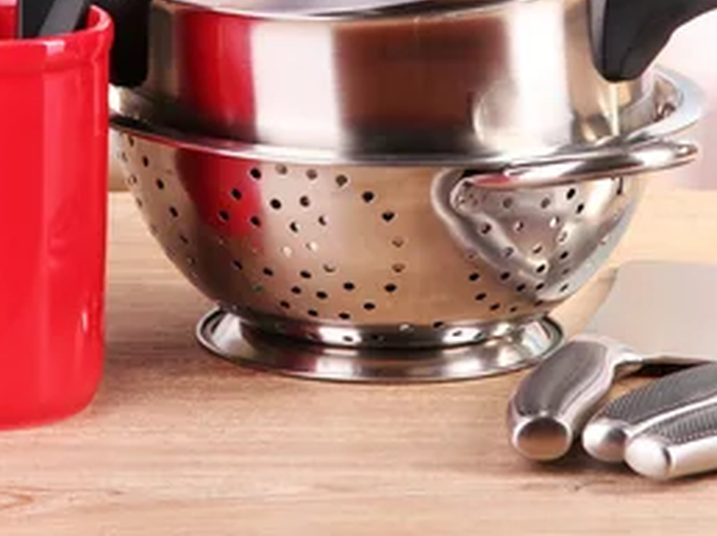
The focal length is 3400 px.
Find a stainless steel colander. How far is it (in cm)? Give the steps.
Location: (393, 229)
Opposite edges: (159, 240), (693, 156)
Size in pixels = √((693 - 159)² + (240 - 156)²) = 541 px
Real size ≈ 23.3 cm
Depth = focal length × real size / size in pixels = 3400 × 23.3 / 541 = 146.4 cm
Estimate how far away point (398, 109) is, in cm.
143.1
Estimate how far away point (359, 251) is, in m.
1.447
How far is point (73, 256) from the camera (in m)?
1.432
